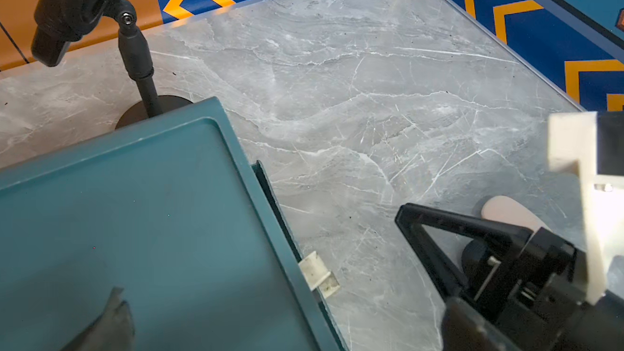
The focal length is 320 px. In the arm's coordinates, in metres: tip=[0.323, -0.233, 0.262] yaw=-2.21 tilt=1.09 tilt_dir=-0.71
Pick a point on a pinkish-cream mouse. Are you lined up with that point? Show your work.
Pinkish-cream mouse: pixel (506, 209)
Where the gripper would land if lowered straight down: (279, 329)
Offset right in the image ≈ 0.298 m
Offset up in the image ≈ 0.144 m
Image right, in the arm's axes = (cos(yaw), sin(yaw)) = (cos(-2.21), sin(-2.21)) = (-0.597, -0.803)
Image up, in the arm's axes = (-sin(yaw), cos(yaw)) = (0.803, -0.597)
Move = offset right * image right + offset up * image up = 0.298 * (-0.597, -0.803) + 0.144 * (0.803, -0.597) = (-0.062, -0.325) m
Target = tip + move = (0.323, -0.233) + (-0.062, -0.325) = (0.261, -0.558) m
Distance to move = sqrt((-0.062)^2 + (-0.325)^2) = 0.331 m
Lined up (within 0.02 m)? 0.331 >= 0.02, so no
